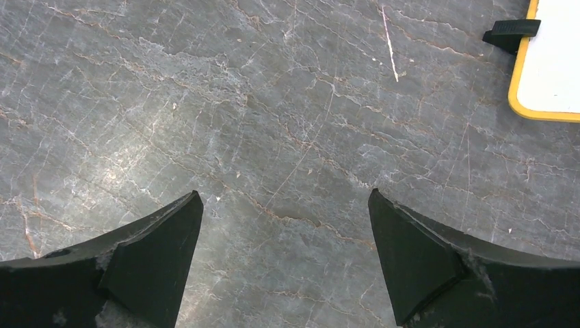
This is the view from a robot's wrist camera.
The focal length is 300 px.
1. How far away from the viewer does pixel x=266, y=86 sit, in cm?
approximately 24.0 cm
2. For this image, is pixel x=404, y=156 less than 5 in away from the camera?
nope
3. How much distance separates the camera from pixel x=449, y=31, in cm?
approximately 26.4 cm
